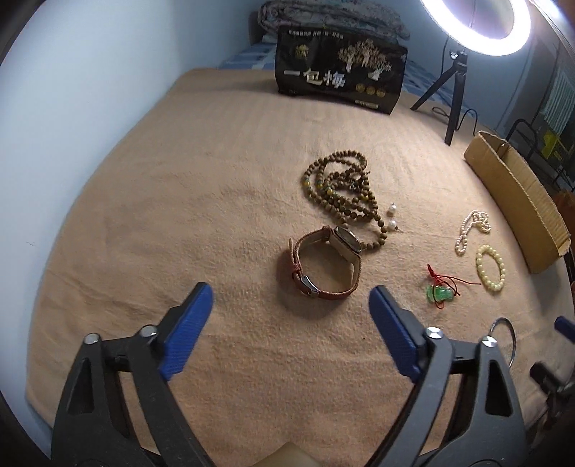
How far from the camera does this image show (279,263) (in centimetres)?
18.0

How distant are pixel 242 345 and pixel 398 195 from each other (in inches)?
8.71

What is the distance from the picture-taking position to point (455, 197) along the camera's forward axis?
0.240 metres

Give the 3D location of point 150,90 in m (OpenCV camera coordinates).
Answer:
(-0.286, -0.283, 0.329)

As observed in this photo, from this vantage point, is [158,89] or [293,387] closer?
[293,387]

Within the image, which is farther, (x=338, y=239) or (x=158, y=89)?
(x=158, y=89)

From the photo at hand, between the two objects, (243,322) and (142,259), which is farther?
(142,259)

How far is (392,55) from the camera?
27.0 centimetres

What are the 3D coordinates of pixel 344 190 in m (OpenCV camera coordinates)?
(0.060, -0.039, 0.230)

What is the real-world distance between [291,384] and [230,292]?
85 mm

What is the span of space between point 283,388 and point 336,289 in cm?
8.9

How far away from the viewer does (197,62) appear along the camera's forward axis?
46.2 cm

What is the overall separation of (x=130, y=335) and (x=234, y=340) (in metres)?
0.093

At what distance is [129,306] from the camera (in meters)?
0.147

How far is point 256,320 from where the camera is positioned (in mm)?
153

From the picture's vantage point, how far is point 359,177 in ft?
0.796

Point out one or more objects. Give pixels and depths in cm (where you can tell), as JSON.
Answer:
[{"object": "brown-strap watch", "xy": [323, 266], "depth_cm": 18.1}, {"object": "black printed bag", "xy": [340, 68], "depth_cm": 31.5}, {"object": "pale bead bracelet", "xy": [491, 268]}, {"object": "tripod", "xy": [459, 89]}, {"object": "tan blanket", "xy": [180, 201], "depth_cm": 21.1}, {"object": "pearl necklace", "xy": [464, 231]}]

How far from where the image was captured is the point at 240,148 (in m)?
0.261
